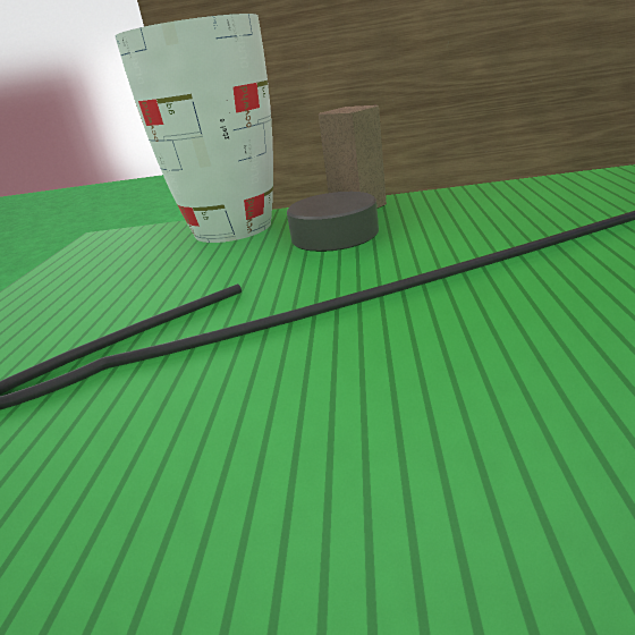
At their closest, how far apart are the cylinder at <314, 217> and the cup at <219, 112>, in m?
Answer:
0.028 metres
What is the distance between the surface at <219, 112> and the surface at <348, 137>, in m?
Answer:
0.093 metres
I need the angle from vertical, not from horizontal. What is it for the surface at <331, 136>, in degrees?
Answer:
0 deg
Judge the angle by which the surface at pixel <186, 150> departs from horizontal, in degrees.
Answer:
84 deg
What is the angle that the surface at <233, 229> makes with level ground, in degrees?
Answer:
76 deg
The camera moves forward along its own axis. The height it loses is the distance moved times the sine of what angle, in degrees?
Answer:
27 deg
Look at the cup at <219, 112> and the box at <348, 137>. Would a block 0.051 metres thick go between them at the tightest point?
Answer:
No
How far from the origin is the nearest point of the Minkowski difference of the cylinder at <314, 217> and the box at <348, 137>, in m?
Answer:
0.015 metres
